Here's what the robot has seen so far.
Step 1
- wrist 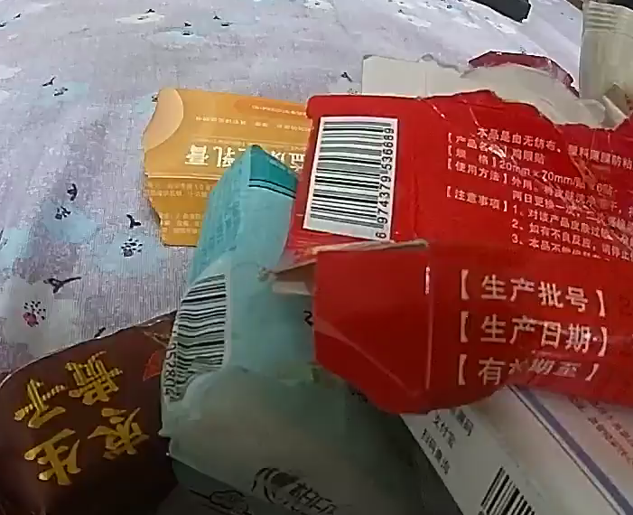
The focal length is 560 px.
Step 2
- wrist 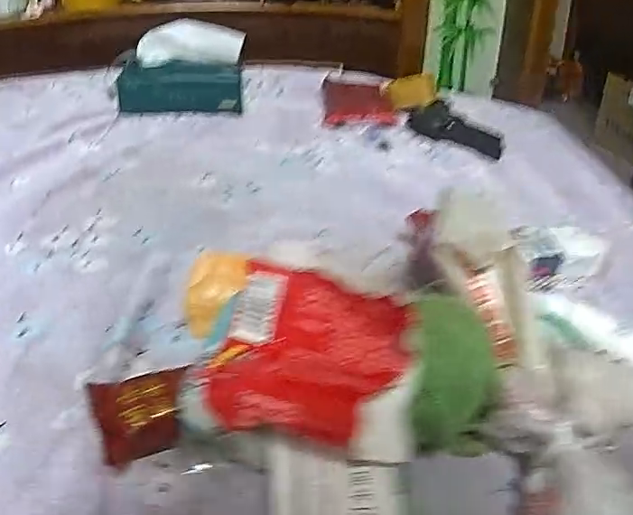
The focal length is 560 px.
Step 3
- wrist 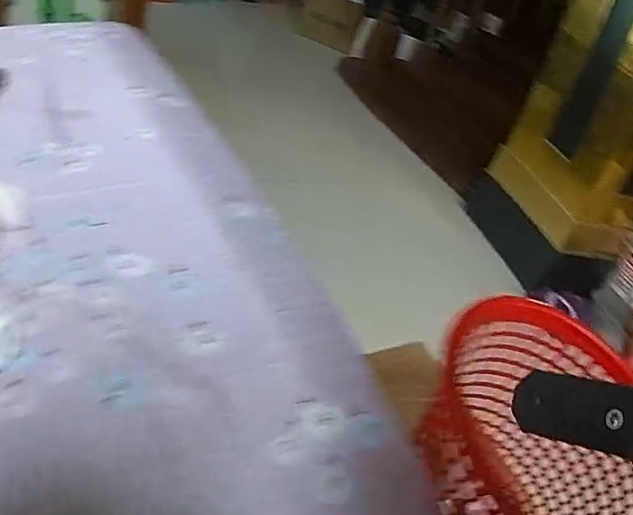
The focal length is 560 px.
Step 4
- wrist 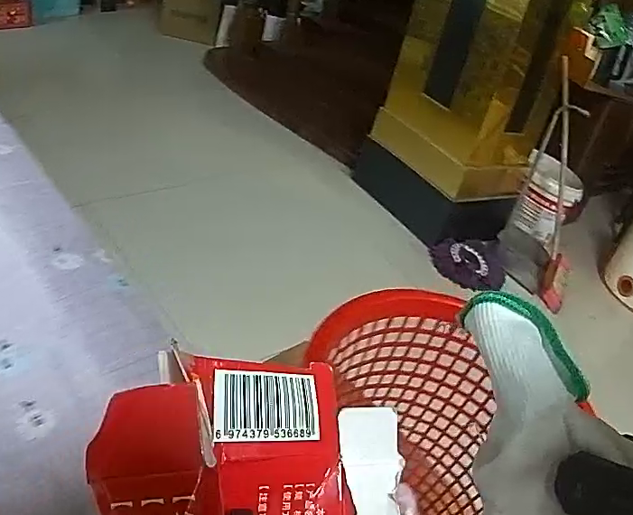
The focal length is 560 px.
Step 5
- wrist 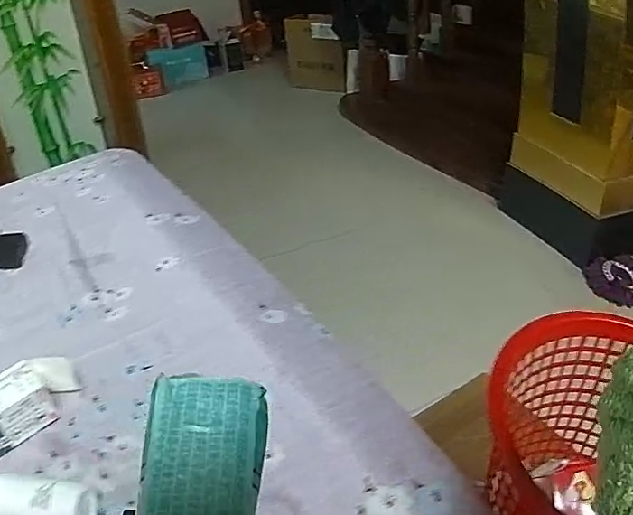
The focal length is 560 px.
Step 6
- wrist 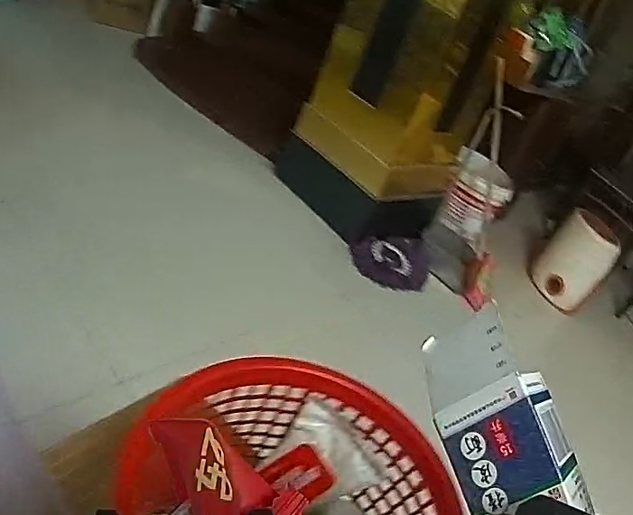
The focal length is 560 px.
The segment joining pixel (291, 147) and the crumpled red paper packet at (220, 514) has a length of 207 cm.
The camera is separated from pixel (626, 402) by 203 cm.
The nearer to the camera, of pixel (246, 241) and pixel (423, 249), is pixel (246, 241).
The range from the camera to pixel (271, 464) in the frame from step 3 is 24 cm.
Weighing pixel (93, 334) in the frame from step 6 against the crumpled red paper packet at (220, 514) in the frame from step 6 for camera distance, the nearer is the crumpled red paper packet at (220, 514) in the frame from step 6.
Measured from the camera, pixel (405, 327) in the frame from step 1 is 7 cm away.
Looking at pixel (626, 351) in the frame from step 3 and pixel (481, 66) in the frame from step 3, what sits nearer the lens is pixel (626, 351) in the frame from step 3.
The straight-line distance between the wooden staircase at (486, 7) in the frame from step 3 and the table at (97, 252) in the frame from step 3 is 322 cm.
